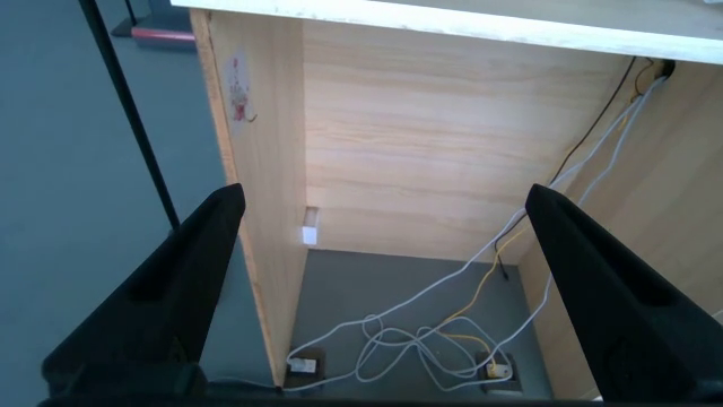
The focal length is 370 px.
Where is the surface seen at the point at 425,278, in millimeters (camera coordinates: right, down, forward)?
(200, 202, 1183)

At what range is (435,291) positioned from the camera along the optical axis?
116.1 cm

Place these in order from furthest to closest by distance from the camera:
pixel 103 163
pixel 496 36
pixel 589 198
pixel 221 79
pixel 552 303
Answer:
pixel 103 163 > pixel 552 303 > pixel 589 198 > pixel 221 79 > pixel 496 36

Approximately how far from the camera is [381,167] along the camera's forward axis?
98.2 centimetres

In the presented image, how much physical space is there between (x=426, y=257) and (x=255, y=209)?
803 millimetres

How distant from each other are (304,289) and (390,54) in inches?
27.10

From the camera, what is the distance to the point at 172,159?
1409 mm

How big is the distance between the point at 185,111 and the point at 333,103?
0.988 meters

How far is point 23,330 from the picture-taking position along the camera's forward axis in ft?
3.243

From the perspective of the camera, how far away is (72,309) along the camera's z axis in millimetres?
1033

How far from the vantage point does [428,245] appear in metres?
1.199

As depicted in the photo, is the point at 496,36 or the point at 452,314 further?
the point at 452,314

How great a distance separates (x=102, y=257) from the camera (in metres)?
1.130

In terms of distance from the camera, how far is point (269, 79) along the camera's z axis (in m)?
0.527

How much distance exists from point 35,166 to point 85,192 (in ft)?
0.749

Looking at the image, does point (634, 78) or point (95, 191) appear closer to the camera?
point (634, 78)

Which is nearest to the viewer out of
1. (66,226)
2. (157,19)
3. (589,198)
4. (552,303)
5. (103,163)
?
(589,198)

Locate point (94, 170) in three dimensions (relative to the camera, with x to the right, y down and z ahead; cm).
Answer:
(-92.3, -15.1, 132.3)

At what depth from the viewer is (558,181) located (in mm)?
987

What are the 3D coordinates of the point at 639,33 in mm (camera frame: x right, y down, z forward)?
(208, -134, 284)

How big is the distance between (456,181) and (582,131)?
0.309 metres

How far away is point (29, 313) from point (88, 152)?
60.7 cm

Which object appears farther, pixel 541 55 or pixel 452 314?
pixel 452 314
